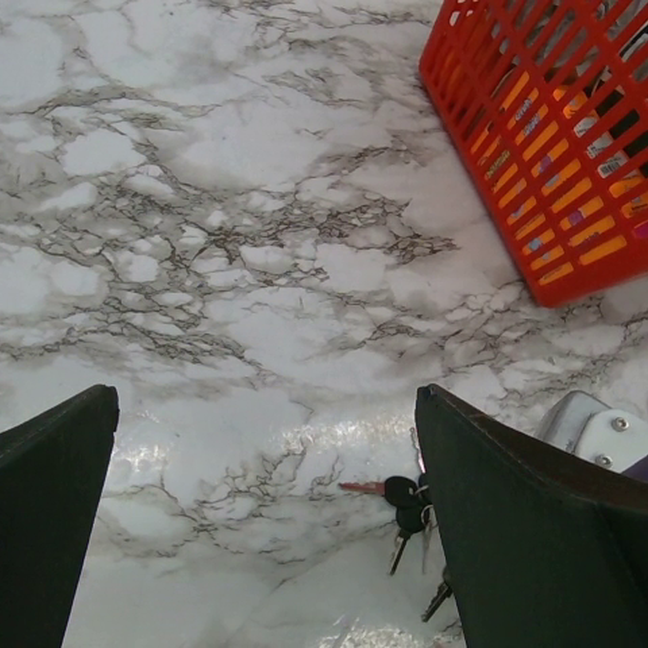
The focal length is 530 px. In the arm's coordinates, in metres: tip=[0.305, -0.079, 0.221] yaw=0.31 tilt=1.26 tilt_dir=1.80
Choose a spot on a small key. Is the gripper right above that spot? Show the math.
Small key: at (438, 600)
Going straight down, the gripper lands at: (201, 476)
Error right in the picture ≈ 0.157 m
Error up in the picture ≈ -0.076 m
Picture right, in the arm's axes = (cos(yaw), sin(yaw)) = (cos(0.31), sin(0.31)) = (0.952, 0.305)
Picture up, in the arm's axes = (-sin(yaw), cos(yaw)) = (-0.305, 0.952)
Move = error right × picture right + error up × picture up = 0.157 × (0.952, 0.305) + (-0.076) × (-0.305, 0.952) = (0.173, -0.024) m
Target = tip + move = (0.305, -0.079) + (0.173, -0.024) = (0.478, -0.103) m
Length of the move = √(0.173² + (-0.024)²) = 0.175 m
Lined up (within 0.02 m)? 0.175 ≥ 0.02, so no
